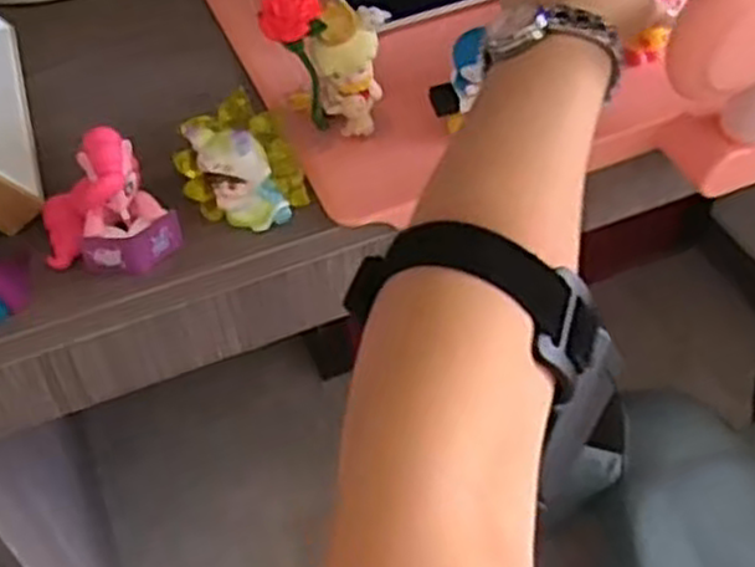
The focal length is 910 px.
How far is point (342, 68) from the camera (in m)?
0.47
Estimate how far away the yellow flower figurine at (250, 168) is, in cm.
47.4
